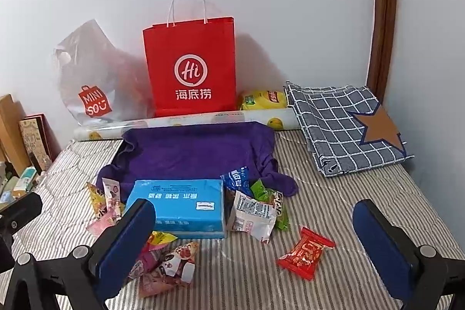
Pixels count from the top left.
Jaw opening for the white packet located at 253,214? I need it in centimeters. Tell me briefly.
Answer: The white packet located at 253,214 measures 6.9 cm across.
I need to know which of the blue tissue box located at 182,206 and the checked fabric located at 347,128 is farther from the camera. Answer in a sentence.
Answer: Between the checked fabric located at 347,128 and the blue tissue box located at 182,206, the one that lies farther from the camera is the checked fabric.
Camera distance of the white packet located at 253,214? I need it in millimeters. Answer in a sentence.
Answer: Seen from the camera, the white packet located at 253,214 lies at a depth of 347 mm.
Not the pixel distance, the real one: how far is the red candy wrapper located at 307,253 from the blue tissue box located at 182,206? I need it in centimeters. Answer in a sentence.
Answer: Measured point to point, the red candy wrapper located at 307,253 and the blue tissue box located at 182,206 are 19.0 cm apart.
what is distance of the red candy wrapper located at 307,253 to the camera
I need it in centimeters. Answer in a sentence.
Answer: The estimated depth of the red candy wrapper located at 307,253 from the camera is 29.4 cm.
